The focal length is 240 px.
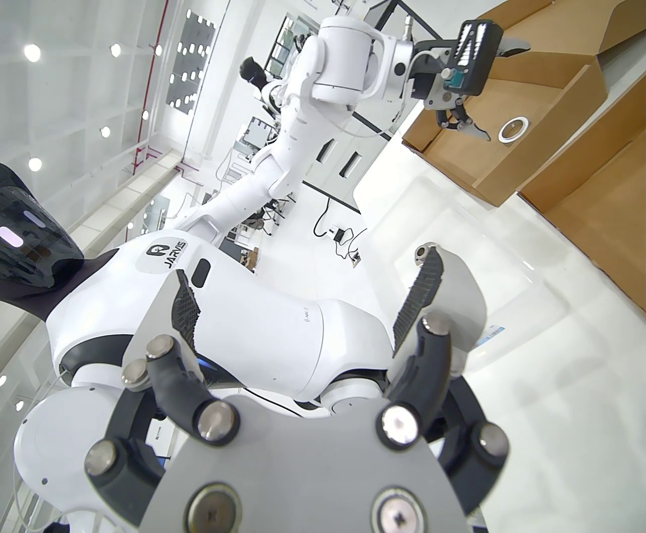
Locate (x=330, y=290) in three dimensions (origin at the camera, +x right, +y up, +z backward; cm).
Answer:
(17.6, -29.5, -212.8)

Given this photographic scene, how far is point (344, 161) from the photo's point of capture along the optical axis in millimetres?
1053

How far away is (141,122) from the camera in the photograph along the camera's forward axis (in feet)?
18.77

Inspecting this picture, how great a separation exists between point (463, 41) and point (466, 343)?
311mm

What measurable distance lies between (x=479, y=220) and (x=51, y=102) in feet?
17.88

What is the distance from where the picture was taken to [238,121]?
6048mm

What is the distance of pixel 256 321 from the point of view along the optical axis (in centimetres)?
43.8

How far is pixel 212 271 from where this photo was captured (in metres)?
0.45

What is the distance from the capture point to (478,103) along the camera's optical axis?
1.634 feet

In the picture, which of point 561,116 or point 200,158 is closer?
point 561,116

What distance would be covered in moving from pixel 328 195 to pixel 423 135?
60.9 cm

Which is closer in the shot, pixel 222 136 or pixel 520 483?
pixel 520 483

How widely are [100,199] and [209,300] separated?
6.73 metres

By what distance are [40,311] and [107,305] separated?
0.15 m

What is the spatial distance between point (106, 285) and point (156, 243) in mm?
97

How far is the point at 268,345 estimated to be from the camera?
0.43 m

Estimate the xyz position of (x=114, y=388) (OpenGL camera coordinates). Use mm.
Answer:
(-255, -172, -310)

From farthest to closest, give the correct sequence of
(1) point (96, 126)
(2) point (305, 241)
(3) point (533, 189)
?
(1) point (96, 126)
(2) point (305, 241)
(3) point (533, 189)

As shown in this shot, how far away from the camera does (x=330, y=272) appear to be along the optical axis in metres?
2.25

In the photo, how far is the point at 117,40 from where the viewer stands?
3.84m

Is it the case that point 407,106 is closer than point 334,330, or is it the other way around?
point 334,330

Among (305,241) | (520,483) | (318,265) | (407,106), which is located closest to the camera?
(520,483)

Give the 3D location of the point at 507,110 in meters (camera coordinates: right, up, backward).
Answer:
(0.377, 0.277, -0.424)
